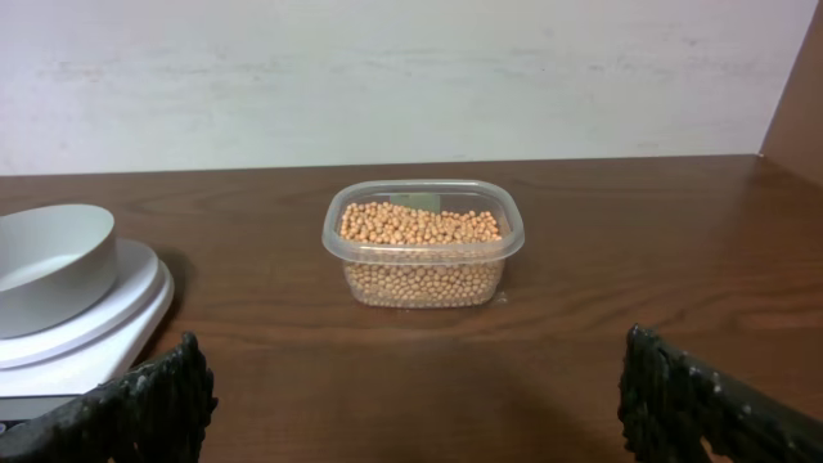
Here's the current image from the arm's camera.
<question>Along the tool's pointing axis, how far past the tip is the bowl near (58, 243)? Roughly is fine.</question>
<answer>23 cm</answer>
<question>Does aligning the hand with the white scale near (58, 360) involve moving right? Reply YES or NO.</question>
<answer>NO</answer>
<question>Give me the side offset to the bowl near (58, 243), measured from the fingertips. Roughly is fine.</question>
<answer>29 cm to the left</answer>
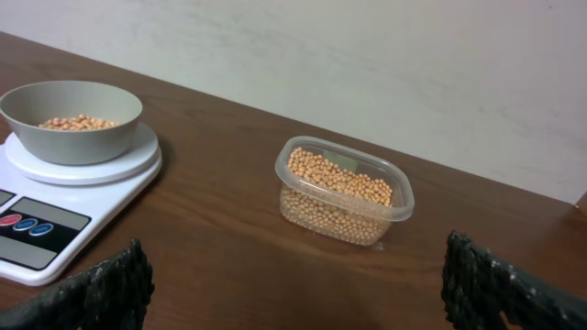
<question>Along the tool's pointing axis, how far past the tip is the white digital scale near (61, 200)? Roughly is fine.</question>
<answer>16 cm</answer>
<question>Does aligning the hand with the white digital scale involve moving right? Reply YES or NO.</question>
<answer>NO</answer>
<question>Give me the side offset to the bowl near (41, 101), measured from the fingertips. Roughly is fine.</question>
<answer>27 cm to the left</answer>
